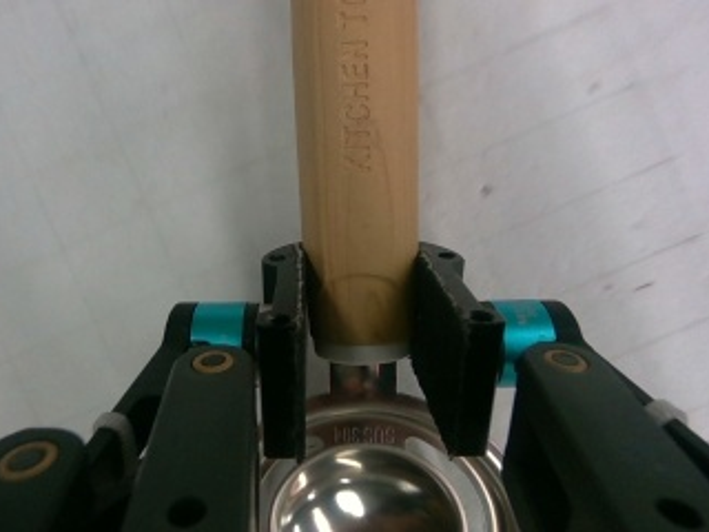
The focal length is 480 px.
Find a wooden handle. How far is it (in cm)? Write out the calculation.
Pixel: (355, 38)
Endpoints: (300, 181), (415, 181)
Apparent size = 415 - 300 = 115 px
True size ≈ 2.0 cm
Distance from the camera = focal length × true size / apparent size = 480 × 2.0 / 115 = 8.3 cm
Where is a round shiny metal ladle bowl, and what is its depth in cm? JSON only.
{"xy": [377, 482], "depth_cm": 8.9}
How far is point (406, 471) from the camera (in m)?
0.089
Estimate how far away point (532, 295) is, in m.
0.117
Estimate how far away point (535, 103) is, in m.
0.115
